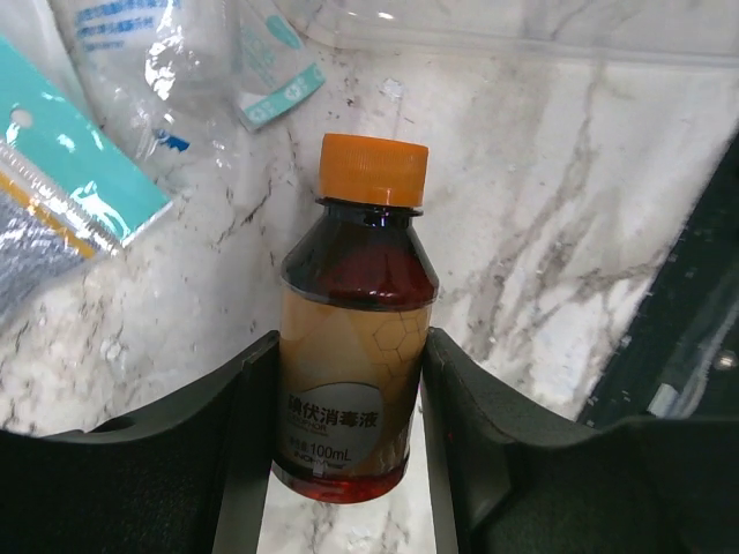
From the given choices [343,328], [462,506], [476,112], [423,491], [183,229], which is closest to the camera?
[462,506]

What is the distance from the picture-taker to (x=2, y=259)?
122 mm

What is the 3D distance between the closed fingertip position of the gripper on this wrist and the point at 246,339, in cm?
4.2

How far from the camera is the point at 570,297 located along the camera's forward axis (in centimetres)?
21.0

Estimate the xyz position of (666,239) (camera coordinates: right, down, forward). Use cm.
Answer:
(14.4, -2.1, 22.1)

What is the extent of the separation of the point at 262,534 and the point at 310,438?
100 mm

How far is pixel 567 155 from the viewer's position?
188mm

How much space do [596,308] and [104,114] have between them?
215mm

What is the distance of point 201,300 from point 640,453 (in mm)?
145

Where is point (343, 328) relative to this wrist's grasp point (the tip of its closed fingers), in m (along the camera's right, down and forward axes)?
(0.000, -0.007, -0.038)

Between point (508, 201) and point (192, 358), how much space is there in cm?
13.6

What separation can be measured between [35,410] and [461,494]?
0.471ft

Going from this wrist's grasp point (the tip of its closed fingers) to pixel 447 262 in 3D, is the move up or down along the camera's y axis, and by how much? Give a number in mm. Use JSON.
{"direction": "up", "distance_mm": 27}

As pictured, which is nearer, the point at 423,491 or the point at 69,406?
the point at 69,406

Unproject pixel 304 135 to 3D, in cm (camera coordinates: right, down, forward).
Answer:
(-2.3, -5.0, 15.2)

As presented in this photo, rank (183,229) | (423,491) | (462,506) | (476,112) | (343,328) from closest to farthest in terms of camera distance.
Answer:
(462,506) < (343,328) < (183,229) < (476,112) < (423,491)

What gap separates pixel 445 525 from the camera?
9.8cm

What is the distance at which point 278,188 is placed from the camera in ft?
0.50

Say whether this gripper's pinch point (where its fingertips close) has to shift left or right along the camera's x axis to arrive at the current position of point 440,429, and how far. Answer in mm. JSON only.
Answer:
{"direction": "right", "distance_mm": 22}

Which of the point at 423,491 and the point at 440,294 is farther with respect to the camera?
the point at 423,491

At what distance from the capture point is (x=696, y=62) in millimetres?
197

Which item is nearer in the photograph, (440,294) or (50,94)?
(50,94)

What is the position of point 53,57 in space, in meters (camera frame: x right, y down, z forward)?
(-0.085, -0.060, 0.119)

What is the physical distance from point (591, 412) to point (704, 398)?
0.08 metres

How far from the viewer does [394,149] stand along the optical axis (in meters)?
0.11

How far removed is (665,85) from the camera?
0.640 feet

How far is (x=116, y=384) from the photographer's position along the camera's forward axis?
0.504 ft
